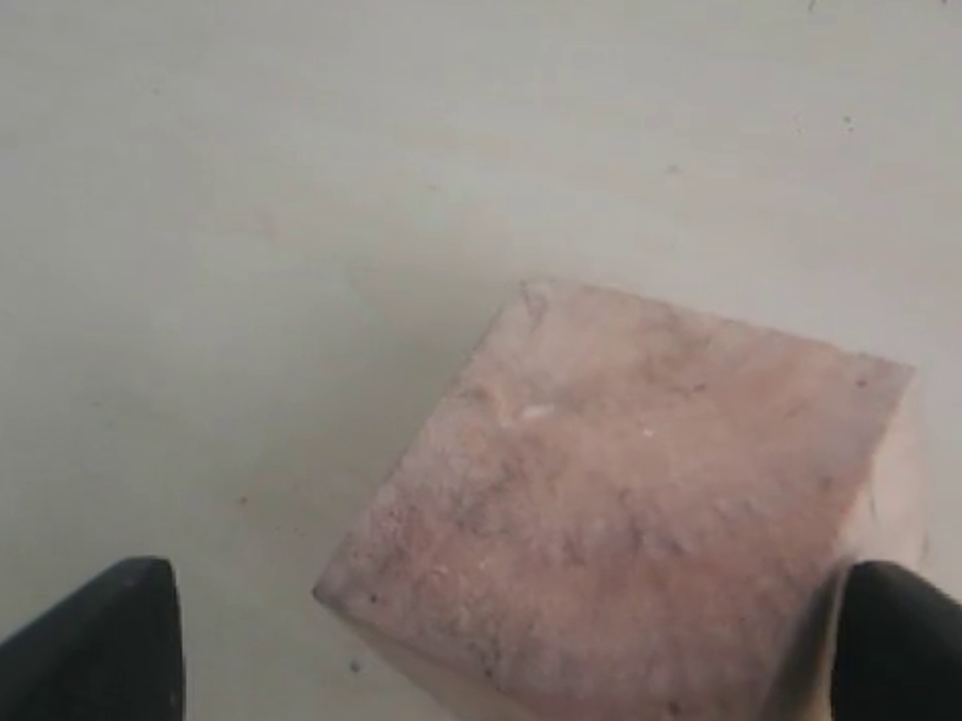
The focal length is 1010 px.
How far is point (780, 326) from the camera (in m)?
0.21
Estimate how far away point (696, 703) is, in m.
0.11
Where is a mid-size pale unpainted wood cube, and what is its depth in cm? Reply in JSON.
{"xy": [602, 549], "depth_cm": 12.1}
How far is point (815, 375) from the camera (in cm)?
12.7
